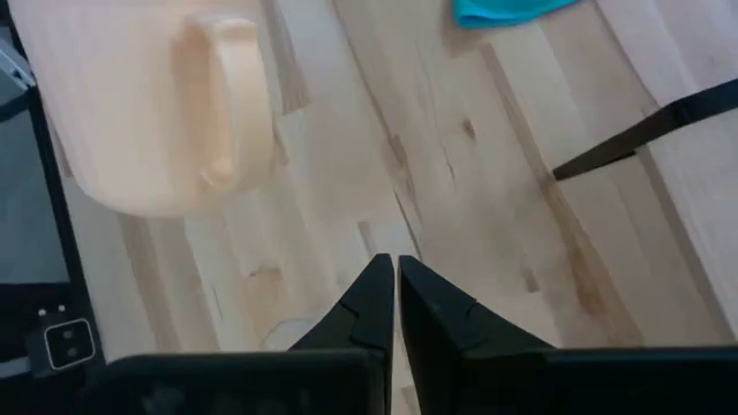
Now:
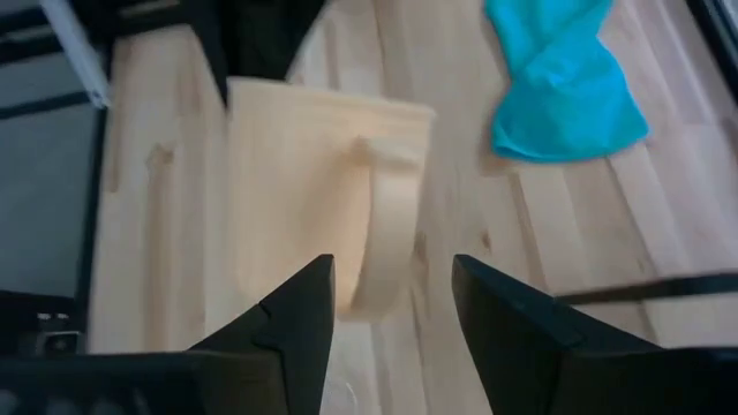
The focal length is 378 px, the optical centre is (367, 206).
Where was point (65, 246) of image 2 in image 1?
[45, 241]
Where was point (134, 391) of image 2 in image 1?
on the gripper
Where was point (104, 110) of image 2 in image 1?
[31, 90]
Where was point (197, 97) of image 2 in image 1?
hidden
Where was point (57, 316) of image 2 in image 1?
[57, 309]
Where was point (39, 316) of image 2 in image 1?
[39, 312]
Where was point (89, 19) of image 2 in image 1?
out of view
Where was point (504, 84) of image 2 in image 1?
out of view
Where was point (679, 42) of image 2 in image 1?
out of view
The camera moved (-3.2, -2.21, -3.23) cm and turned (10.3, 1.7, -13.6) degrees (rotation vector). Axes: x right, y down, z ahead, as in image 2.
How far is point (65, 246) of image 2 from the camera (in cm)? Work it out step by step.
Same point in image 1: (45, 241)
Lens distortion: small
With the camera's turn undone = (45, 241) rotated by (-10.3, -1.7, 13.6) degrees = (13, 230)
Shift in x = 13 - 65 = -52 px
Pixels from centre = 13 - 367 = -354 px
Depth = (focal length × move right - pixels from centre × move ahead) / shift = (378 × (-3.2) - (-354) × (-3.23)) / (-52) = (-1209.6 - 1143.42) / (-52) = -2353.02 / (-52) = 45.3 cm
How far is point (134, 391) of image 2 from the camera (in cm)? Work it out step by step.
Same point in image 1: it moves with the camera, so can't triangulate
Depth by eye ≈ 3.5 cm
